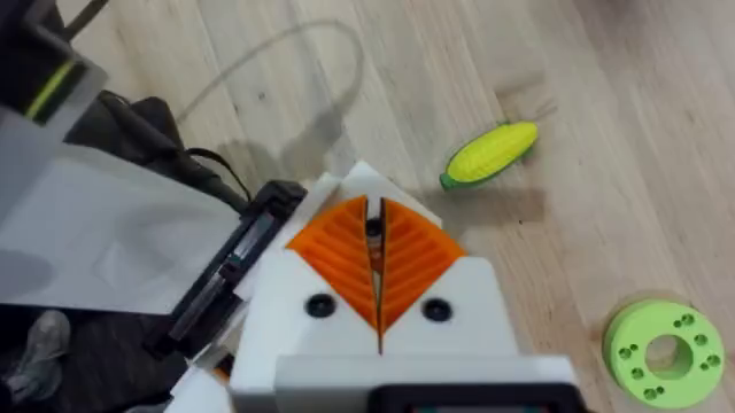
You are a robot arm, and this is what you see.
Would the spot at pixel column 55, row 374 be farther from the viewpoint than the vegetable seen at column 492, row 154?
yep
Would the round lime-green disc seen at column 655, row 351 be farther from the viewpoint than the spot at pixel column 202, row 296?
yep
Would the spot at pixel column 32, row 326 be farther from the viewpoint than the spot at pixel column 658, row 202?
yep
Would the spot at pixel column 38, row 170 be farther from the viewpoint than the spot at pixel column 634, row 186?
nope
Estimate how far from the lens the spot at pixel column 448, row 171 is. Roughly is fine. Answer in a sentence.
The spot at pixel column 448, row 171 has a depth from the camera of 36 centimeters.
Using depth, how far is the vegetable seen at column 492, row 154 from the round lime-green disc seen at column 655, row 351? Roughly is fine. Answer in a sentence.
The vegetable seen at column 492, row 154 and the round lime-green disc seen at column 655, row 351 are 23 centimeters apart.
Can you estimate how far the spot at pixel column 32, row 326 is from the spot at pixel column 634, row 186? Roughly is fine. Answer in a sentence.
The estimated distance from the spot at pixel column 32, row 326 to the spot at pixel column 634, row 186 is 170 centimeters.
